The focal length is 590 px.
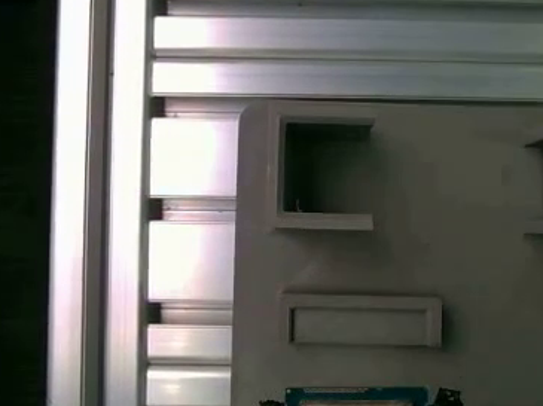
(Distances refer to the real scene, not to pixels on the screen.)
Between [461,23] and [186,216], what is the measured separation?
0.133 m

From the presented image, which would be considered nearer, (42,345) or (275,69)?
(275,69)

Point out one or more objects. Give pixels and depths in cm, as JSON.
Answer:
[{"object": "grey moulded fixture", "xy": [500, 274], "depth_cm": 21.6}]

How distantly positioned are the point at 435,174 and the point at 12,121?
1.047m

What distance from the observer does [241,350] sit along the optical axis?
0.729 feet

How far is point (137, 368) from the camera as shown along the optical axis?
23.3 centimetres

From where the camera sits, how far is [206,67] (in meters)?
0.234

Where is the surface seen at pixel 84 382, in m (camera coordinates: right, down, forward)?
(-0.072, 0.069, 0.234)

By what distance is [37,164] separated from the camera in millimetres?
1105

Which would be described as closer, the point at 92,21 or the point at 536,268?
the point at 536,268

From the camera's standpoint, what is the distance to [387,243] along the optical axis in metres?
0.220

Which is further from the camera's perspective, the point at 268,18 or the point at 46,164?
the point at 46,164

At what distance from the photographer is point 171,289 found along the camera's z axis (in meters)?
0.233

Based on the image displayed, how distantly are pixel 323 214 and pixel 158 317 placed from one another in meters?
0.089

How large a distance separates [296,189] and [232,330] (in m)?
0.058

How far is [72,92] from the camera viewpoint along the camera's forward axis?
0.235 m

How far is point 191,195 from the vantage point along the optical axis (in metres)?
0.233

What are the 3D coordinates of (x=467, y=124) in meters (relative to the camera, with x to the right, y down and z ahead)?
(0.075, -0.030, 0.219)
